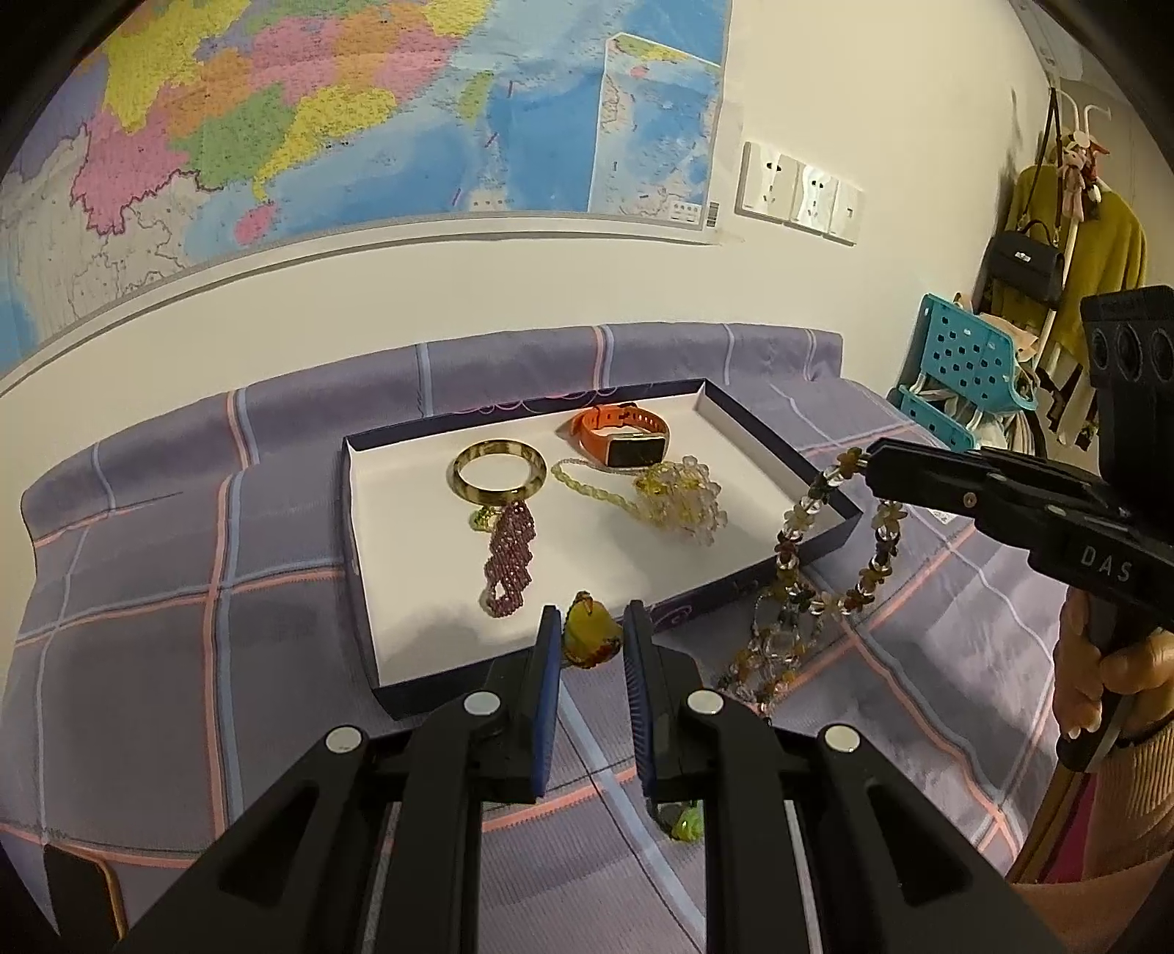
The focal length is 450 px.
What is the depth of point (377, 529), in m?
0.248
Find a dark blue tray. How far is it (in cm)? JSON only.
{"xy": [742, 584], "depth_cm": 22.7}
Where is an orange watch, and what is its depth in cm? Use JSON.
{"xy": [622, 437], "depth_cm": 30.1}
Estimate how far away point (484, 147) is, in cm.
26.2
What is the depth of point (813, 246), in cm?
46.6
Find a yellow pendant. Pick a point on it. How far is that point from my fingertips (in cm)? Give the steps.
Where the fingertips would meet: pixel (587, 624), depth ≈ 13.1 cm
Yellow pendant: pixel (591, 637), depth ≈ 11.9 cm
Forward = object depth − fingertip depth = 11.9 − 13.1 = -1.2 cm
Right of the fingertips ≈ 0.1 cm
Down from the fingertips ≈ 0.1 cm
Straight-line distance = √(forward² + right² + down²) = √((-1.2)² + 0.1² + 0.1²) = 1.2 cm
